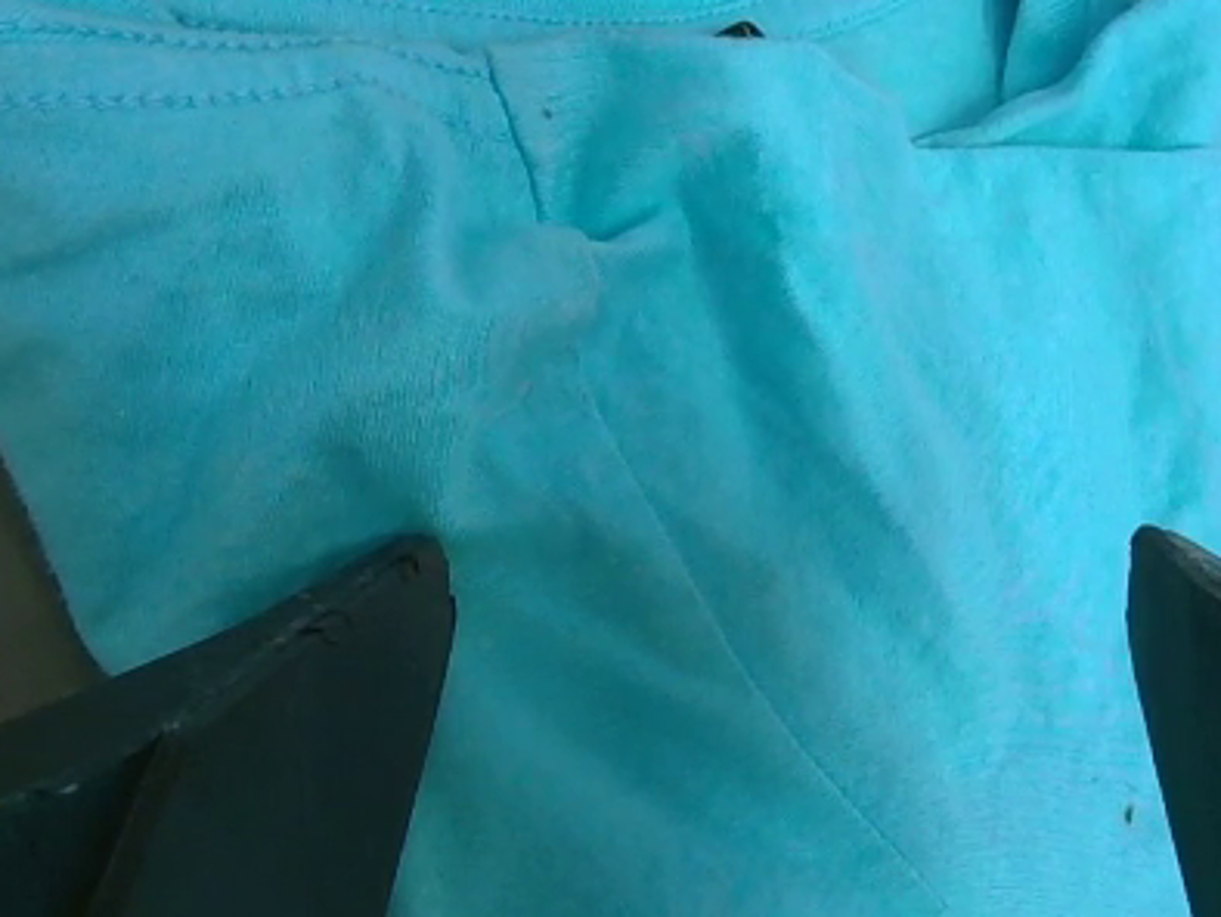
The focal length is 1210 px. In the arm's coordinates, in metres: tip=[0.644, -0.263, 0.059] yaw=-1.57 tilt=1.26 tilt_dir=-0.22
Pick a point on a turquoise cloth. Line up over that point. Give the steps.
Turquoise cloth: at (788, 360)
Going straight down, the gripper lands at: (703, 586)
Offset right in the image ≈ 0.008 m
Offset up in the image ≈ 0.031 m
Image right, in the arm's axes = (cos(yaw), sin(yaw)) = (cos(-1.57), sin(-1.57)) = (0.001, -1.000)
Image up, in the arm's axes = (-sin(yaw), cos(yaw)) = (1.000, 0.001)
Move = offset right * image right + offset up * image up = 0.008 * (0.001, -1.000) + 0.031 * (1.000, 0.001) = (0.031, -0.008) m
Target = tip + move = (0.644, -0.263) + (0.031, -0.008) = (0.675, -0.271) m
Distance to move = sqrt(0.031^2 + (-0.008)^2) = 0.032 m
Already lined up (within 0.02 m)? 0.032 >= 0.02, so no
